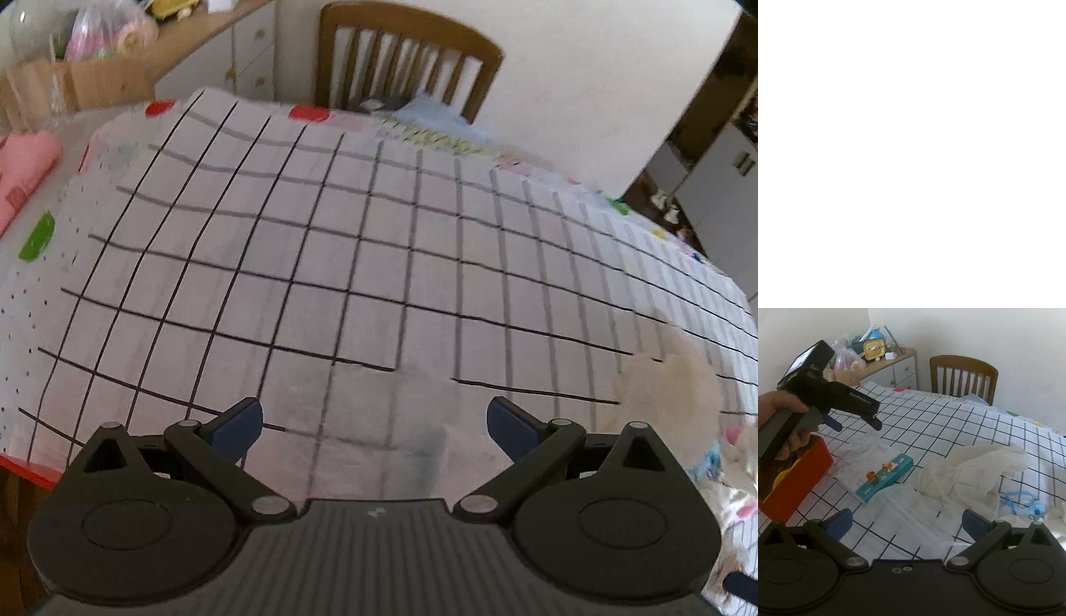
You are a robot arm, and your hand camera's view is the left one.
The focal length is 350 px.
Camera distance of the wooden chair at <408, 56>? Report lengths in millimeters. 721 millimeters
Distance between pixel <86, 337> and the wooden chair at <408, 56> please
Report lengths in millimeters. 907 millimeters
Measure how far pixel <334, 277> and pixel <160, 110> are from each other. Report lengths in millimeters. 313 millimeters
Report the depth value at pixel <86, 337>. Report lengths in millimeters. 180 millimeters
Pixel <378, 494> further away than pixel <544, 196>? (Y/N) N
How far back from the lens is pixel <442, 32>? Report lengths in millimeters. 608 millimeters
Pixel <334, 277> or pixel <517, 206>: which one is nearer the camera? Pixel <334, 277>
